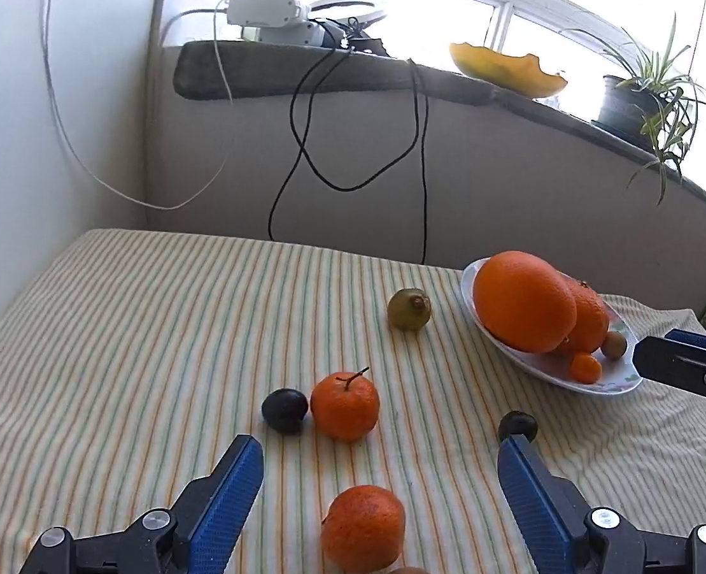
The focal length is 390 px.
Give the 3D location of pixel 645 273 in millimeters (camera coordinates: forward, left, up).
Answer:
(612, -568, 46)

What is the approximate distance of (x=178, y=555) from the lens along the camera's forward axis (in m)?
0.059

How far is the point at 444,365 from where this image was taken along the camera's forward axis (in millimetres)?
266

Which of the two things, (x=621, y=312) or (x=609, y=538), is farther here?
(x=621, y=312)

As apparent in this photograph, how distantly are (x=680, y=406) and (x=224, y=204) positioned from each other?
0.603 meters

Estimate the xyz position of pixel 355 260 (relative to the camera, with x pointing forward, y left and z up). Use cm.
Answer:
(36.6, -0.2, 2.5)

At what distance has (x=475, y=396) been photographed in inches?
9.67

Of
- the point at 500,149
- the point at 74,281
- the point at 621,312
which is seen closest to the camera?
the point at 74,281

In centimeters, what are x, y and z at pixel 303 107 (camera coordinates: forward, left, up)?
(45.3, 6.3, 22.5)

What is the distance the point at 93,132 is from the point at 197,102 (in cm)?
15.1

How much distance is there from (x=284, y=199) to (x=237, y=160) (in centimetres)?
8.6

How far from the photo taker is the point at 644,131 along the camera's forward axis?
43.8cm

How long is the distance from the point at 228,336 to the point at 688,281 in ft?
2.919

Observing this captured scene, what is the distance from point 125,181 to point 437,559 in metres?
0.526

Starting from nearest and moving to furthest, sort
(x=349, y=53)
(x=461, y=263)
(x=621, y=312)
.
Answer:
(x=621, y=312) < (x=349, y=53) < (x=461, y=263)

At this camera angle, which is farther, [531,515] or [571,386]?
[571,386]

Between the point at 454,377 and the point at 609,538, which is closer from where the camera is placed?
the point at 609,538

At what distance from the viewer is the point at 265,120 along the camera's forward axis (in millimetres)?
470

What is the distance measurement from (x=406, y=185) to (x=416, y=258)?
119 millimetres

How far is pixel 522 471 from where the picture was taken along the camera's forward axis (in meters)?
0.086

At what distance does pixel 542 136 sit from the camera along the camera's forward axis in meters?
0.487

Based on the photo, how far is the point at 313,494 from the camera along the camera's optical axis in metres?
0.170

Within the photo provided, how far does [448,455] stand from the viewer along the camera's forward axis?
204 mm
